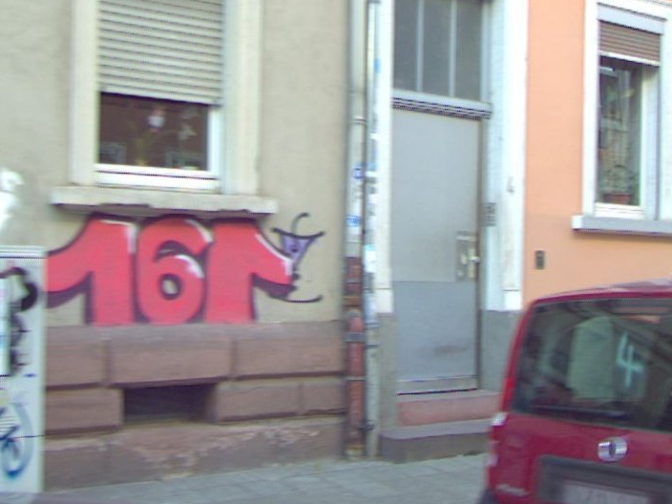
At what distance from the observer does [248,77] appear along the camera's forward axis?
21.2 ft

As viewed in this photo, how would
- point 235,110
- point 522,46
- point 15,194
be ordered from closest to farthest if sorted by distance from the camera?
point 15,194 → point 235,110 → point 522,46

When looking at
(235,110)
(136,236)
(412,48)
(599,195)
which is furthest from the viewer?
(599,195)

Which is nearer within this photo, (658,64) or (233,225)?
(233,225)

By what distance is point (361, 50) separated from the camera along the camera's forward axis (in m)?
6.98

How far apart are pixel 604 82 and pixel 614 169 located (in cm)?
83

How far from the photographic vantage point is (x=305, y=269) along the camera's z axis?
22.3 ft

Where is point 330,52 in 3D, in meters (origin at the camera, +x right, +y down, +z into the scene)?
(-0.05, -1.40, 6.90)

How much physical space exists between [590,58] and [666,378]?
5.62m

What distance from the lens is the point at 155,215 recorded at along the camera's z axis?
6.07m

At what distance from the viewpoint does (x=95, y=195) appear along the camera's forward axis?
572cm

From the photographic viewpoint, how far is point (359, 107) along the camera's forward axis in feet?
22.8

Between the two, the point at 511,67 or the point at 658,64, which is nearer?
the point at 511,67

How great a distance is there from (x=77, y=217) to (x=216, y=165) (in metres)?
1.17

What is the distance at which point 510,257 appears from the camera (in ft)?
26.2

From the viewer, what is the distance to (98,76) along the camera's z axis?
5.95m

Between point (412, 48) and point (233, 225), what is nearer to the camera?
point (233, 225)

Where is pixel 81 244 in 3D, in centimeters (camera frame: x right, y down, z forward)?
(-160, -5, 575)

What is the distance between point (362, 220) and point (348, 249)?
239 mm

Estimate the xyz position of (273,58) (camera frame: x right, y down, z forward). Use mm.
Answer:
(-449, -1298, 6563)

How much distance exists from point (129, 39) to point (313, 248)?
192cm

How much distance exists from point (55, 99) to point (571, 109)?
4686 millimetres

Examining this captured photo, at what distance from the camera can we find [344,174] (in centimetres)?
696
